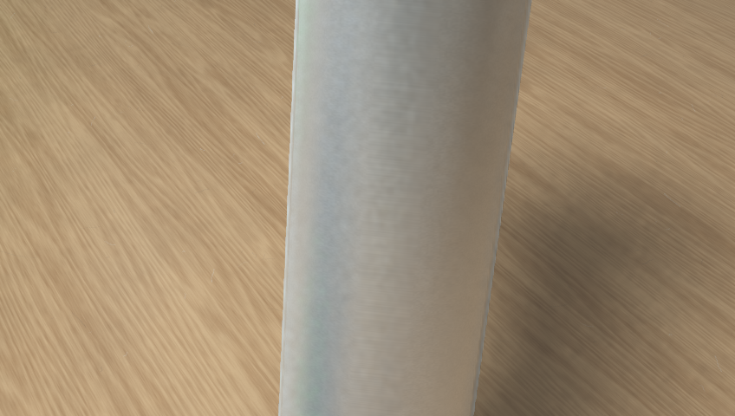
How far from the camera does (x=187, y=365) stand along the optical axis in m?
0.63

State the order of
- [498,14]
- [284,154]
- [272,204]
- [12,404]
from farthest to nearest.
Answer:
[284,154] → [272,204] → [12,404] → [498,14]

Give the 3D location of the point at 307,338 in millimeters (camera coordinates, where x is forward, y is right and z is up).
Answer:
(312, -19, -42)

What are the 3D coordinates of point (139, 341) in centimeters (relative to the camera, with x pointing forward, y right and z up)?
(65.0, -15.2, -8.9)

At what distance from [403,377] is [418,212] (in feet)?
0.19

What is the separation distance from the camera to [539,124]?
0.90 m

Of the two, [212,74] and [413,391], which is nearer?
[413,391]

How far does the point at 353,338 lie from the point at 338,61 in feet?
0.28

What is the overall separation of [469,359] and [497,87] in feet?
0.31

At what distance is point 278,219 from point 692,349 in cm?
32.0

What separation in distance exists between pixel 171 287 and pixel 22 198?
17.1 cm

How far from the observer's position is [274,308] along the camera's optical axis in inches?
26.79

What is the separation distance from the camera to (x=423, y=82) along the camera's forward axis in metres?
0.27

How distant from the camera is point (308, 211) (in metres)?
0.30

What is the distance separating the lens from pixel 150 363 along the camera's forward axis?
63.4cm

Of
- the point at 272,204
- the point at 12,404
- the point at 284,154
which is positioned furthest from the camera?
the point at 284,154

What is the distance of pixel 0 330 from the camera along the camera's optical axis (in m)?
0.65

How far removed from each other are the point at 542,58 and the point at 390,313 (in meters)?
0.76

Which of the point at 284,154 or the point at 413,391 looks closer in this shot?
the point at 413,391

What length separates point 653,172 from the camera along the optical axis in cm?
83.9

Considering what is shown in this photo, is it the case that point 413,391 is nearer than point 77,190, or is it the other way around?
point 413,391

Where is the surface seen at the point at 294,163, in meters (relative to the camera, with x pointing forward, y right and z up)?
(0.299, -0.022, 0.014)

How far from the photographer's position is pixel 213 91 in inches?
36.53
